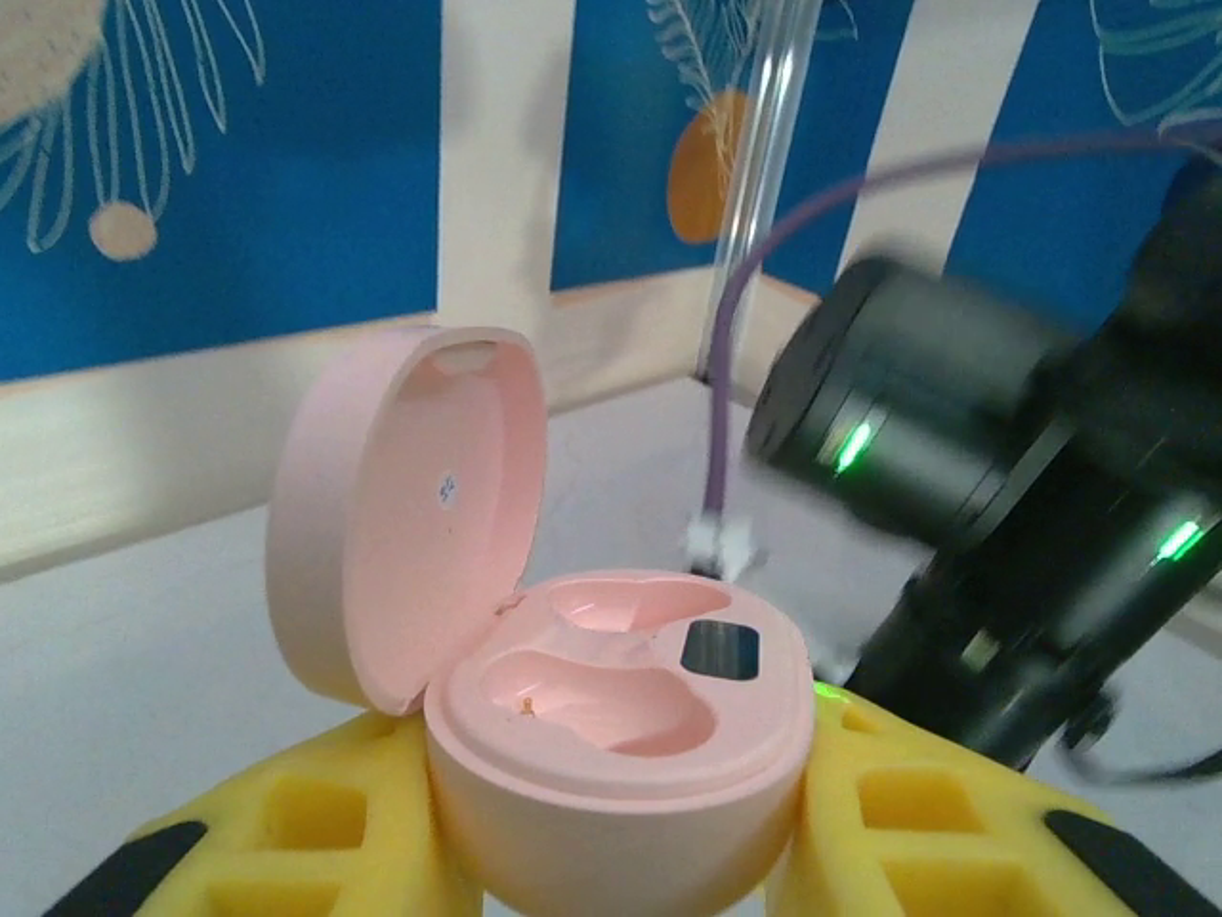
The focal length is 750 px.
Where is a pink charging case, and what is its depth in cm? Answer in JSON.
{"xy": [621, 715], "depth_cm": 7.6}
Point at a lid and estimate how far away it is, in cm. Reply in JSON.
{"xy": [409, 478], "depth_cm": 8.2}
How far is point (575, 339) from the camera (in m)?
0.790
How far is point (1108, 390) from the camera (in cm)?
16.7
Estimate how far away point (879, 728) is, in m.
0.076
